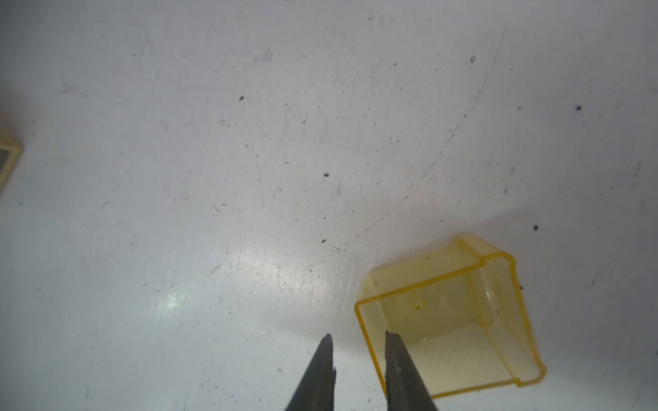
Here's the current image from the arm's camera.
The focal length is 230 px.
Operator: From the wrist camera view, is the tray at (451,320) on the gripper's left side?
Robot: No
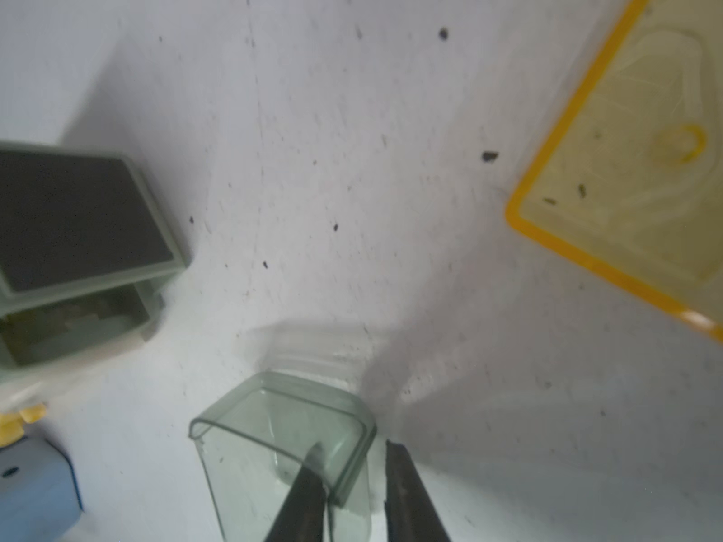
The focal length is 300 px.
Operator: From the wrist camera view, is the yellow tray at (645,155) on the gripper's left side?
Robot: No
